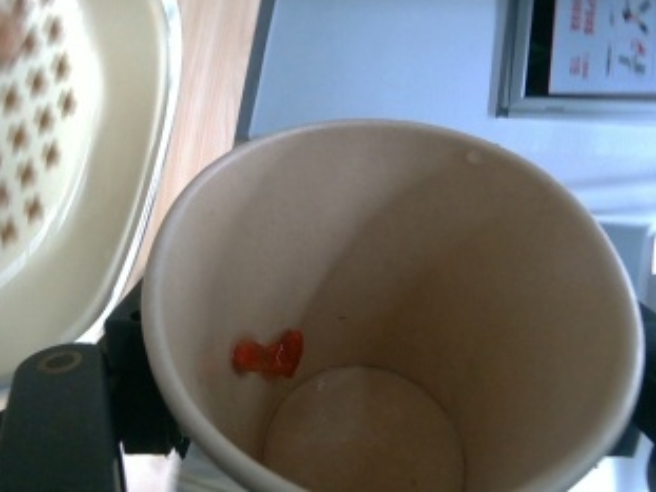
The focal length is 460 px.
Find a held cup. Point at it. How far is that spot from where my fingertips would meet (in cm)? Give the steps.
Where the fingertips would meet: pixel (355, 265), depth ≈ 11.2 cm
Held cup: pixel (462, 248), depth ≈ 10.7 cm
Ahead = object depth - fingertip depth = 10.7 - 11.2 = -0.5 cm
Right of the fingertips ≈ 2.4 cm
Down from the fingertips ≈ -0.4 cm
Total distance = sqrt(ahead^2 + right^2 + down^2) = sqrt((-0.5)^2 + 2.4^2 + (-0.4)^2) = 2.5 cm
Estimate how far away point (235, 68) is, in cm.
46.2
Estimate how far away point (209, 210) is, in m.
0.085
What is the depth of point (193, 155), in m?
0.409
